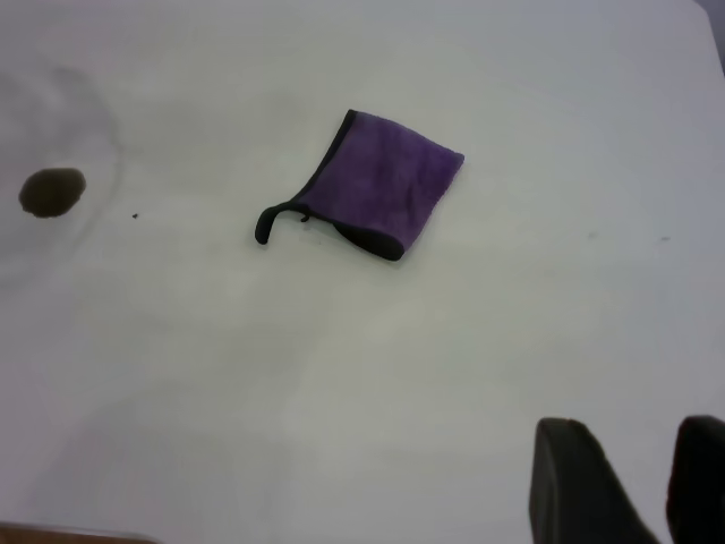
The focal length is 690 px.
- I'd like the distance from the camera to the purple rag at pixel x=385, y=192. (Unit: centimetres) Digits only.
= 57.2
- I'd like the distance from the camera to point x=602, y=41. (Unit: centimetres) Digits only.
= 67.4
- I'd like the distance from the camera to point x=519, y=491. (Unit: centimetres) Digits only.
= 46.0
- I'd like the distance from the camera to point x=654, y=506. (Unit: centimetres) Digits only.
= 45.8
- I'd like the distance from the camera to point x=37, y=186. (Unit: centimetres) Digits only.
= 57.0
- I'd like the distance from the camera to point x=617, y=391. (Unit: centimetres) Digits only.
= 49.8
